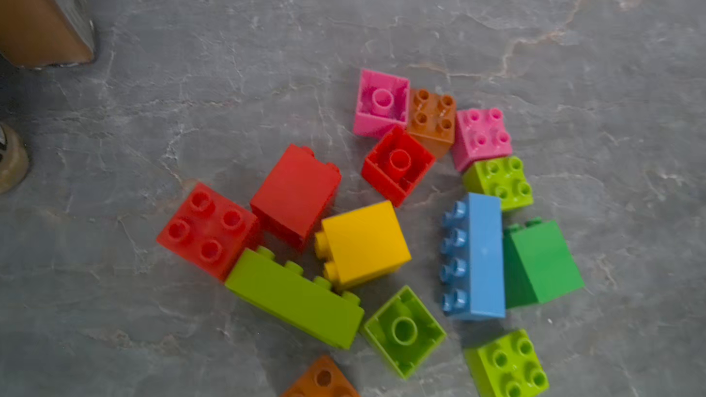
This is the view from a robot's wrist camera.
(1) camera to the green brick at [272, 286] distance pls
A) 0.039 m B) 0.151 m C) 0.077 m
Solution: B
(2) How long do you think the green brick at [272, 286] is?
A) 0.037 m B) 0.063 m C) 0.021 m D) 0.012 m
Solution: B
